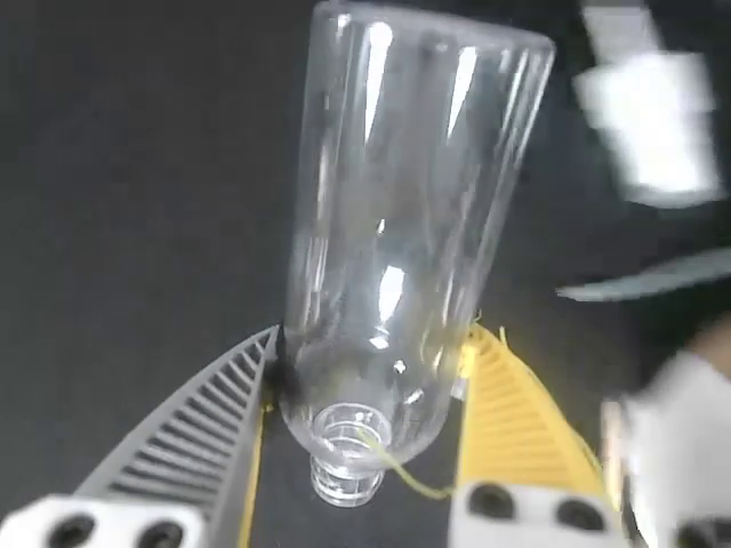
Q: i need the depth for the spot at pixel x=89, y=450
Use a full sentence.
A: The camera sees the spot at pixel x=89, y=450 at a depth of 31 centimeters.
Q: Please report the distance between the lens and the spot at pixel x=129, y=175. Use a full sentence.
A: The camera is separated from the spot at pixel x=129, y=175 by 25 centimeters.
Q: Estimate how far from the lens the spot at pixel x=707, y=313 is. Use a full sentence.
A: In this image, the depth of the spot at pixel x=707, y=313 is roughly 18 centimeters.
